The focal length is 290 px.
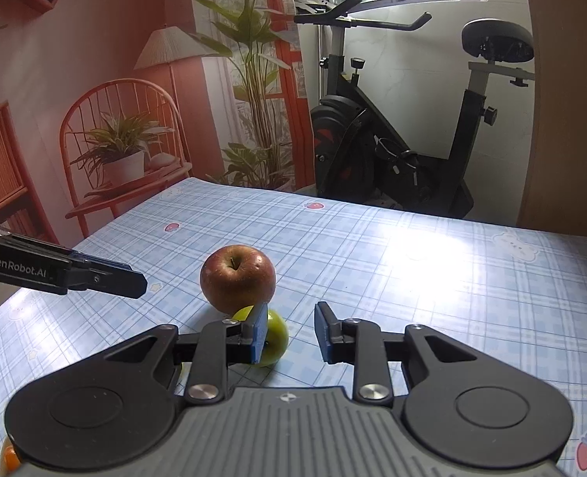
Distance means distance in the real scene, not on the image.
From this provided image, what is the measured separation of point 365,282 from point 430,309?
70 millimetres

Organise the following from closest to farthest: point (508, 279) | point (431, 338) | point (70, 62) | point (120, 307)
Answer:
1. point (431, 338)
2. point (508, 279)
3. point (120, 307)
4. point (70, 62)

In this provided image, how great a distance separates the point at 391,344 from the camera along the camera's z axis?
0.09 m

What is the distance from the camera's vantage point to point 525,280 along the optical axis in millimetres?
228

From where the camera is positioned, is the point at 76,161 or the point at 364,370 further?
the point at 76,161

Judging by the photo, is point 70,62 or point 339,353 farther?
point 70,62

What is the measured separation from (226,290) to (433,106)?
1188mm

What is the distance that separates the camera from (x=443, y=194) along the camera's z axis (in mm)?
852

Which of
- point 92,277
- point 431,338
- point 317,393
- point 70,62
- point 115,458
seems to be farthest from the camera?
point 70,62

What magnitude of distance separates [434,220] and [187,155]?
813 millimetres

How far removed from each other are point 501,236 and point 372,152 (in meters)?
0.83

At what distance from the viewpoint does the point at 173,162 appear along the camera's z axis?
2.895 feet

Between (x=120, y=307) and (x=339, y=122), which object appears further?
(x=339, y=122)

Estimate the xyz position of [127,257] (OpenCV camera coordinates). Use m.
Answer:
(-0.239, 0.029, 0.372)

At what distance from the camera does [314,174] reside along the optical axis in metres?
1.25

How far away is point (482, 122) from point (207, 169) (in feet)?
3.44

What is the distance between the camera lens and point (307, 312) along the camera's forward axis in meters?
0.25

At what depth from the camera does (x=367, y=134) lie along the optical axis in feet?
3.38

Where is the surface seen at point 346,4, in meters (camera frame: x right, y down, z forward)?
(0.152, -0.643, 0.601)

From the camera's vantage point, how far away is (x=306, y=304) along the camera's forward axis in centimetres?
26.1

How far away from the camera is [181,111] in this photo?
828mm

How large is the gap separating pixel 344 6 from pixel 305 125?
534 mm

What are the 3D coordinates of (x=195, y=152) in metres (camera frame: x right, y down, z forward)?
(-0.330, -0.292, 0.919)
